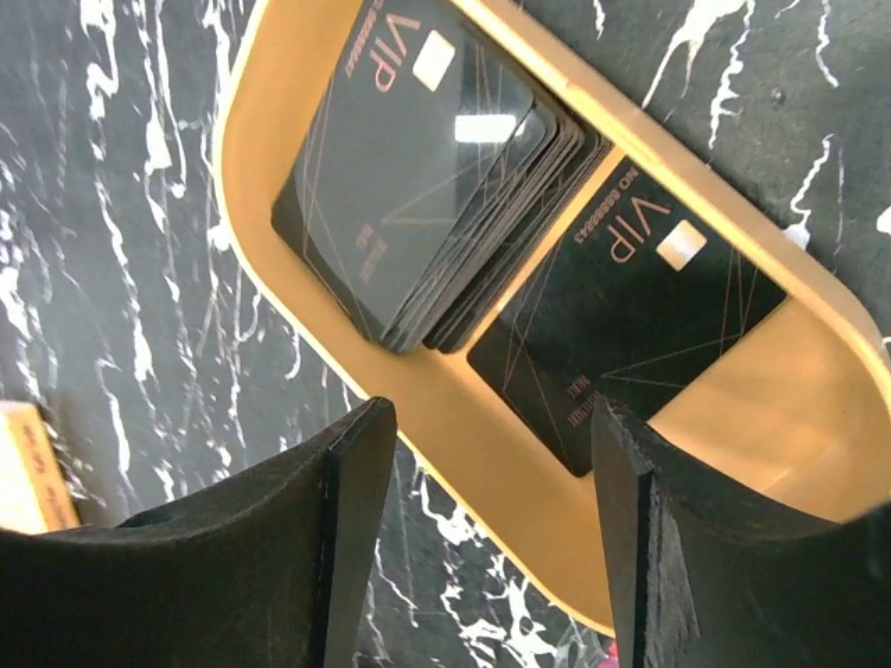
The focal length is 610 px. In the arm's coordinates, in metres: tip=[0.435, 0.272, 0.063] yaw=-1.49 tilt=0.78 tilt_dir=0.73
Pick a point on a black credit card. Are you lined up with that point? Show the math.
Black credit card: pixel (643, 298)
Where the gripper would land if lowered vertically: (559, 367)
Offset right in the picture ≈ 0.025 m
Offset up in the picture ≈ 0.024 m
Picture right, in the arm's axes = (cos(yaw), sin(yaw)) = (cos(-1.49), sin(-1.49)) = (0.081, -0.997)
Picture up, in the arm's axes = (-sin(yaw), cos(yaw)) = (0.997, 0.081)
Move = offset right * picture right + offset up * picture up = 0.025 * (0.081, -0.997) + 0.024 * (0.997, 0.081) = (0.026, -0.023) m
Target = tip + move = (0.435, 0.272) + (0.026, -0.023) = (0.461, 0.249) m
Distance to move = sqrt(0.026^2 + (-0.023)^2) = 0.035 m
Lined up (within 0.02 m)? 0.035 >= 0.02, so no
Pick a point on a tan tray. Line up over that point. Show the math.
Tan tray: pixel (787, 416)
Where the gripper would land if lowered vertically: (559, 367)
Offset right in the picture ≈ 0.064 m
Offset up in the picture ≈ -0.004 m
Picture right, in the arm's axes = (cos(yaw), sin(yaw)) = (cos(-1.49), sin(-1.49)) = (0.081, -0.997)
Picture up, in the arm's axes = (-sin(yaw), cos(yaw)) = (0.997, 0.081)
Move = offset right * picture right + offset up * picture up = 0.064 * (0.081, -0.997) + (-0.004) * (0.997, 0.081) = (0.001, -0.064) m
Target = tip + move = (0.435, 0.272) + (0.001, -0.064) = (0.436, 0.208) m
Distance to move = sqrt(0.001^2 + (-0.064)^2) = 0.064 m
Lined up before moving (within 0.02 m)? 0.064 >= 0.02, so no
